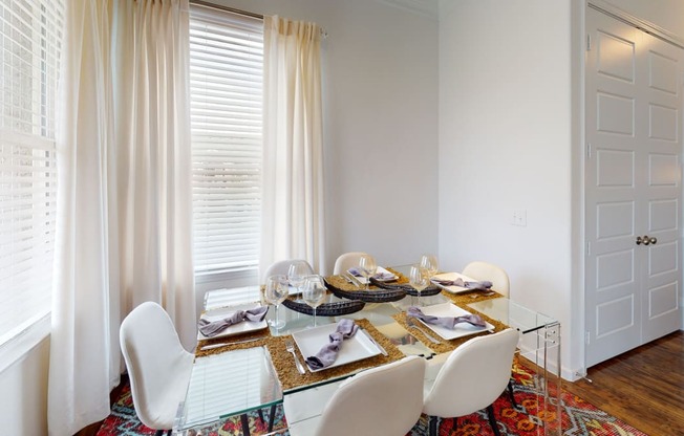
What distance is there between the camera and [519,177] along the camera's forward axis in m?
2.41

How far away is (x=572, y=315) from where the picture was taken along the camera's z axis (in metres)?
2.12

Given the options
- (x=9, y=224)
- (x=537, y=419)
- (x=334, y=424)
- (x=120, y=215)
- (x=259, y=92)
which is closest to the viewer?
(x=334, y=424)

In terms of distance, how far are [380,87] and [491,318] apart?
7.60 ft

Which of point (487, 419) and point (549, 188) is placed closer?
point (487, 419)

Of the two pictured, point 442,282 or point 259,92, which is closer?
point 442,282

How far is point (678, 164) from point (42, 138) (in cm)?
461

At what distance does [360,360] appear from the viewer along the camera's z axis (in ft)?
3.57

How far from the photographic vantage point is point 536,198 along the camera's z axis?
90.3 inches

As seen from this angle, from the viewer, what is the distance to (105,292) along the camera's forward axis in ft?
5.61

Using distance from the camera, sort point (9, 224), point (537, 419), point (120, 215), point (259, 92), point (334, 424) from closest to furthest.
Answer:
point (334, 424)
point (9, 224)
point (537, 419)
point (120, 215)
point (259, 92)

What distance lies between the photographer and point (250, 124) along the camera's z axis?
2494mm

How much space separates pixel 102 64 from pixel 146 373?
169 centimetres

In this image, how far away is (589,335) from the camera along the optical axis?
2.20 meters

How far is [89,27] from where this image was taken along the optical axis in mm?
1649

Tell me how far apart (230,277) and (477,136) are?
8.18 feet

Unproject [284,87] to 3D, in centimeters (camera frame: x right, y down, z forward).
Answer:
(-46, -106, 246)

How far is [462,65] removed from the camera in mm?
2920

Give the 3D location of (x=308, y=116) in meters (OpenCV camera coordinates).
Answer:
(-0.27, -0.83, 2.49)

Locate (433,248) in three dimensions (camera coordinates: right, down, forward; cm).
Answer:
(99, 33, 327)

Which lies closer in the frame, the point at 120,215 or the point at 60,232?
the point at 60,232

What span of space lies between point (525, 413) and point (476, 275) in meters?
0.83

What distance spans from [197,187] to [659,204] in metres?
3.82
